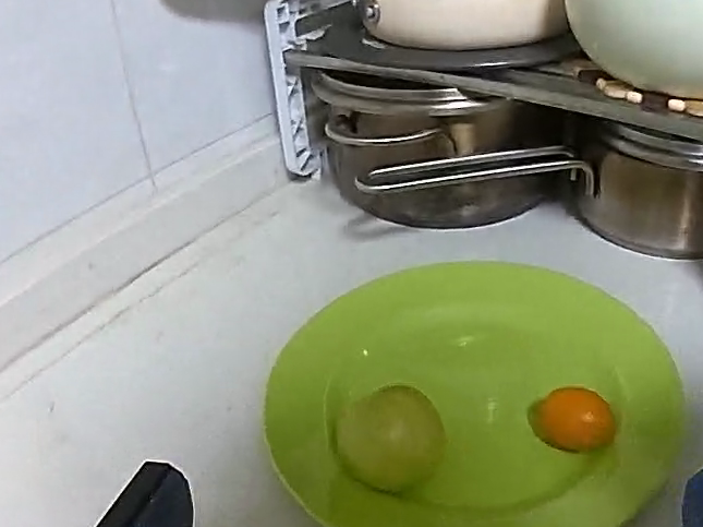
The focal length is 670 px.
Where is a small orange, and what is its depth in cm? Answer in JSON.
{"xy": [572, 416], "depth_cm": 31.4}
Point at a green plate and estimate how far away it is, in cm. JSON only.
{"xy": [489, 517], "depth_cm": 29.0}
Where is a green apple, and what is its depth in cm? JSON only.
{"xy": [387, 435], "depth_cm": 29.0}
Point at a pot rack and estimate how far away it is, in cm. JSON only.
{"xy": [533, 81], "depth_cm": 41.5}
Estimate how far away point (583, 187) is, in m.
0.488
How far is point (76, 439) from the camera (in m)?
0.346
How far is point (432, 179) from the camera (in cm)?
43.4
